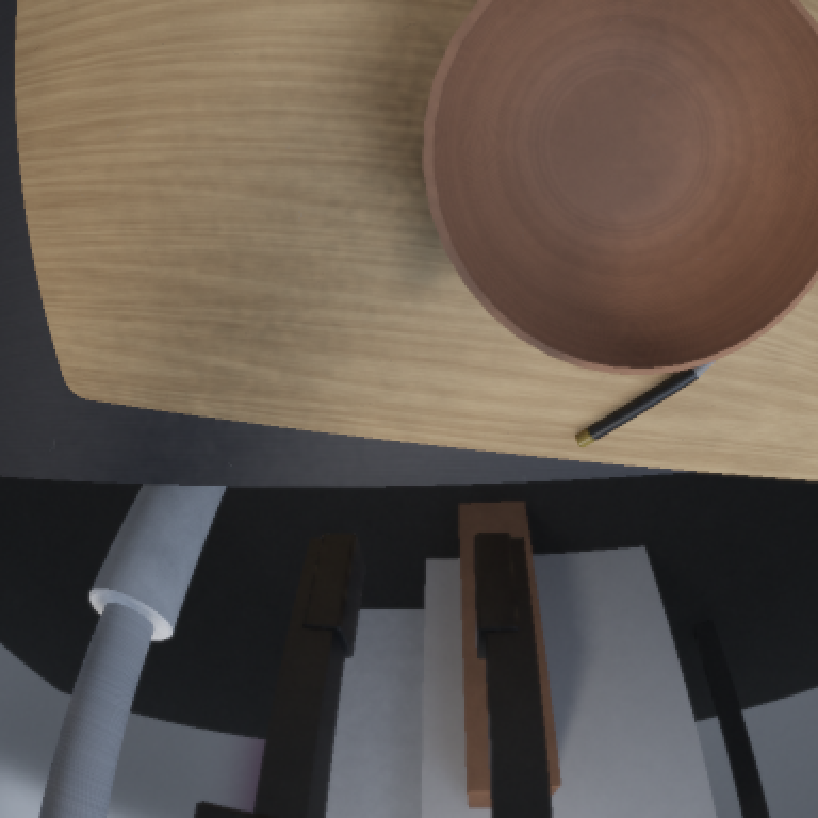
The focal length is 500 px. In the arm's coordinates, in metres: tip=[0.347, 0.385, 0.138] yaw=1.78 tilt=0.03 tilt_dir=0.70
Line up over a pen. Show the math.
Pen: at (640, 405)
Going straight down, the gripper lands at: (428, 350)
Offset right in the image ~ 0.107 m
Offset up in the image ~ -0.031 m
Image right, in the arm's axes = (cos(yaw), sin(yaw)) = (cos(1.78), sin(1.78)) = (-0.208, 0.978)
Image up, in the arm's axes = (-sin(yaw), cos(yaw)) = (-0.978, -0.208)
Move = offset right * image right + offset up * image up = 0.107 * (-0.208, 0.978) + (-0.031) * (-0.978, -0.208) = (0.008, 0.111) m
Target = tip + move = (0.347, 0.385) + (0.008, 0.111) = (0.355, 0.496) m
Distance to move = sqrt(0.008**2 + 0.111**2) = 0.111 m
Lined up before the move (within 0.02 m)? 0.111 >= 0.02, so no
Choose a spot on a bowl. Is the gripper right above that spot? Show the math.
Bowl: at (640, 173)
Going straight down, the gripper lands at: (428, 350)
Offset right in the image ~ 0.091 m
Offset up in the image ~ 0.086 m
Image right, in the arm's axes = (cos(yaw), sin(yaw)) = (cos(1.78), sin(1.78)) = (-0.208, 0.978)
Image up, in the arm's axes = (-sin(yaw), cos(yaw)) = (-0.978, -0.208)
Move = offset right * image right + offset up * image up = 0.091 * (-0.208, 0.978) + 0.086 * (-0.978, -0.208) = (-0.103, 0.071) m
Target = tip + move = (0.347, 0.385) + (-0.103, 0.071) = (0.244, 0.456) m
Distance to move = sqrt((-0.103)**2 + 0.071**2) = 0.125 m
Lined up (within 0.02 m)? 0.125 >= 0.02, so no
